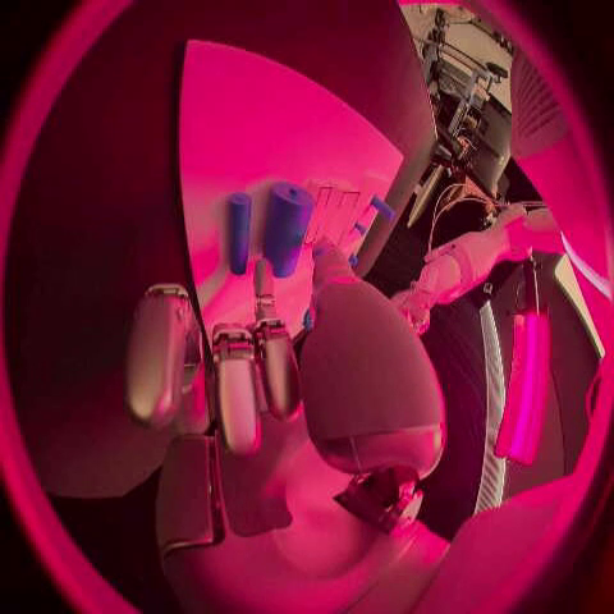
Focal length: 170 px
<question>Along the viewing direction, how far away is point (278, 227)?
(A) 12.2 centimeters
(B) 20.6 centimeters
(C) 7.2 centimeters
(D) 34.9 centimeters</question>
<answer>(A) 12.2 centimeters</answer>
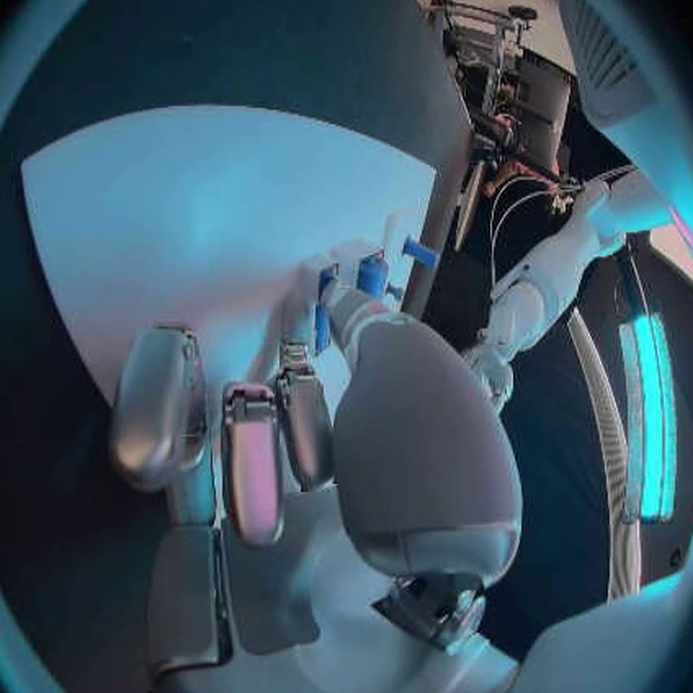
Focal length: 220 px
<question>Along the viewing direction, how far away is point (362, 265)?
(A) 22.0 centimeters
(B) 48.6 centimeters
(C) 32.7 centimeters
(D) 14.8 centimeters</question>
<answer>(D) 14.8 centimeters</answer>
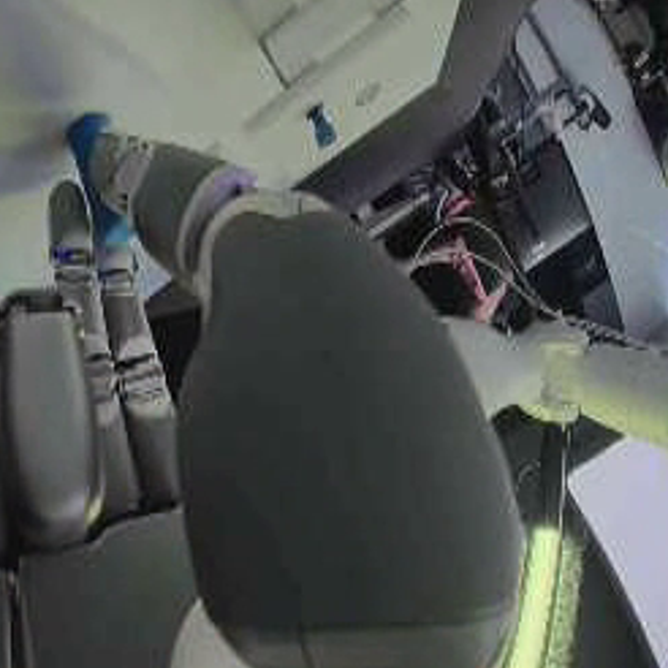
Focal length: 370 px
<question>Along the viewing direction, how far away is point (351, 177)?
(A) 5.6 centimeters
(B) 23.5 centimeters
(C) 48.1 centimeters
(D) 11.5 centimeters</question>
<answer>(C) 48.1 centimeters</answer>
